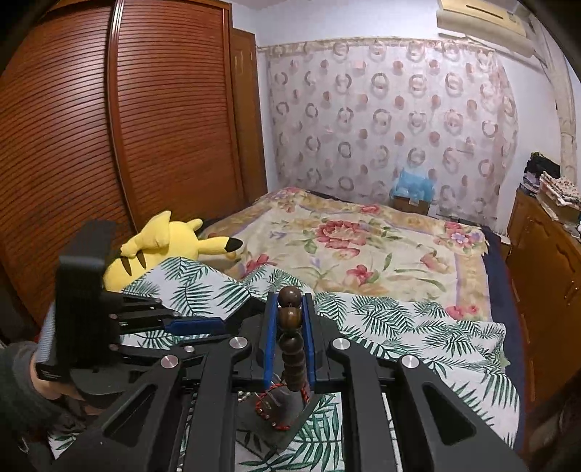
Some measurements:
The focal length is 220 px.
[request] What's the distance to the slatted wooden wardrobe at pixel <127, 145> from the camera position in m? Round it. Write absent for anything that's not in the picture.
[reply] 0.7 metres
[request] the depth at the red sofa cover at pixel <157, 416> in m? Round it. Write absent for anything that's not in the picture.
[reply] absent
